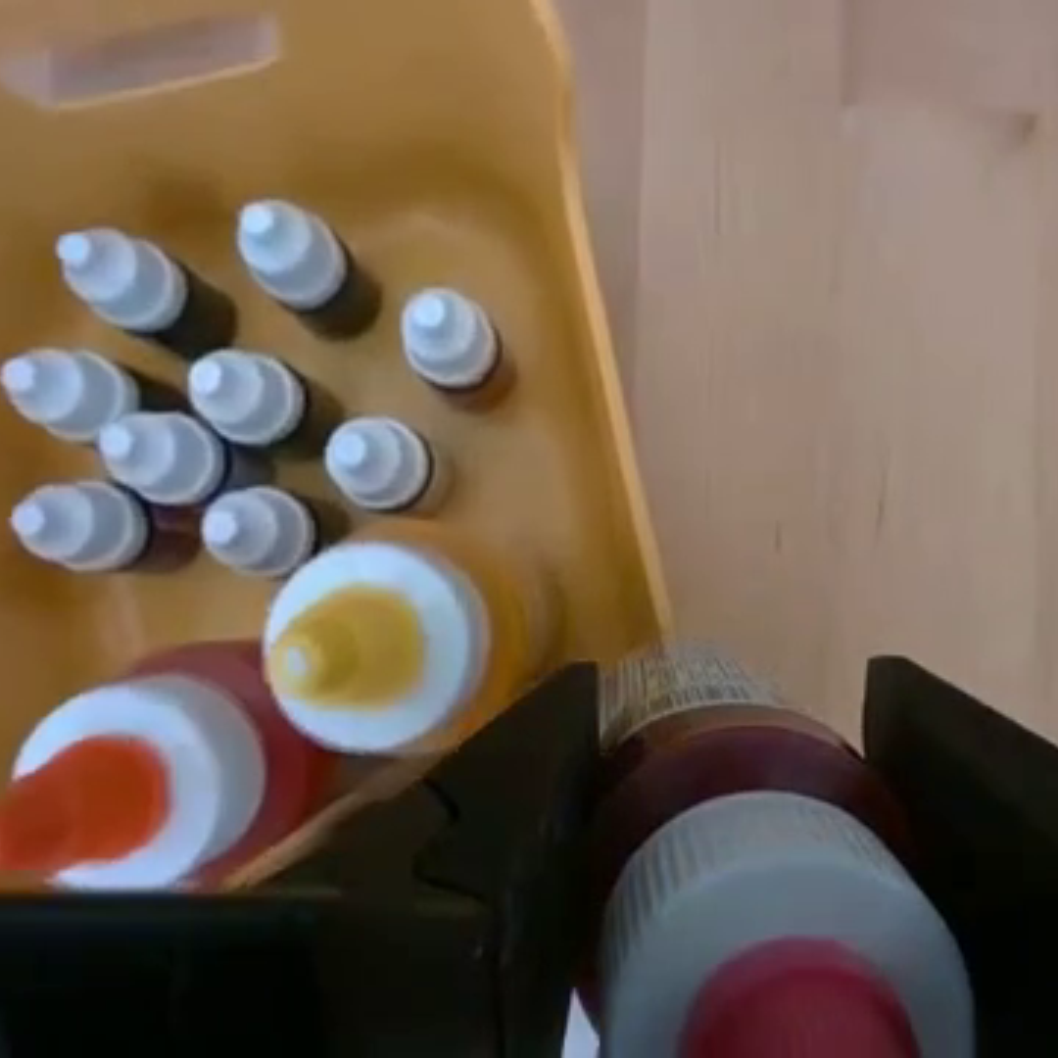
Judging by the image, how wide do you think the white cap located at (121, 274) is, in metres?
0.016 metres
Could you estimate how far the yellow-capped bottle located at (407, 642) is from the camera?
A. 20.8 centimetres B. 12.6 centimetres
B.
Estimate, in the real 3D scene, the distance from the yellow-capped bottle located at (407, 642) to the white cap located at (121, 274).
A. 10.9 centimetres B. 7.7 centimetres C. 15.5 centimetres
A.
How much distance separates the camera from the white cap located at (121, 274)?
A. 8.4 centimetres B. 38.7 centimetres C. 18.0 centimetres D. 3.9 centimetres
C.
